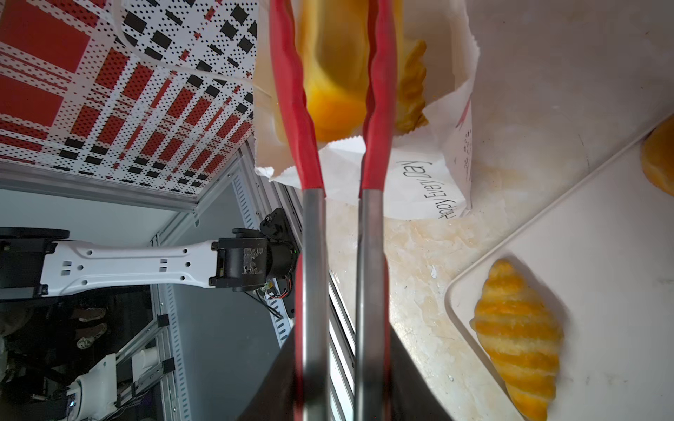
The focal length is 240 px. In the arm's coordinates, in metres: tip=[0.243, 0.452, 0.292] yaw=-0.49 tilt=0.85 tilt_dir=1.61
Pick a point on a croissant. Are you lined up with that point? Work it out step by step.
Croissant: pixel (520, 335)
Going straight down, the gripper lands at: (438, 292)
Gap right in the image ~ 0.082 m
Gap up in the image ~ -0.032 m
Image right, in the arm's axes = (cos(yaw), sin(yaw)) = (cos(-0.49), sin(-0.49)) = (0.882, -0.471)
Image up, in the arm's axes = (-sin(yaw), cos(yaw)) = (0.471, 0.882)
Move = gap right * image right + gap up * image up = 0.082 * (0.882, -0.471) + (-0.032) * (0.471, 0.882) = (0.057, -0.067) m
Target = tip + move = (0.243, 0.452) + (0.057, -0.067) = (0.300, 0.385) m
Length of the move = sqrt(0.057**2 + (-0.067)**2) = 0.088 m
Lined up (within 0.02 m)? 0.088 >= 0.02, so no
